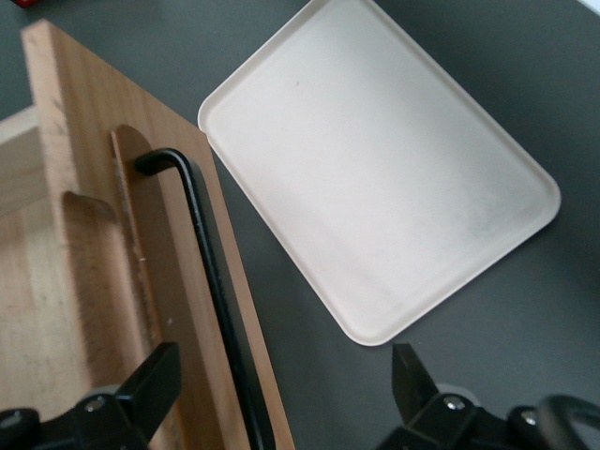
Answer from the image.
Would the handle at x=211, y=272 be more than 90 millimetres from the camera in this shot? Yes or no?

yes

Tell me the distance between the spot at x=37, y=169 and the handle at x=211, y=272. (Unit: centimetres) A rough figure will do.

18 centimetres

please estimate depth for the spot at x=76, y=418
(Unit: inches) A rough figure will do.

4 inches

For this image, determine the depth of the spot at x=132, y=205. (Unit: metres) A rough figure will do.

0.22 metres

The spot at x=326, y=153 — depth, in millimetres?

458 millimetres

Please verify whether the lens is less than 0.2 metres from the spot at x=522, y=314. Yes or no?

no

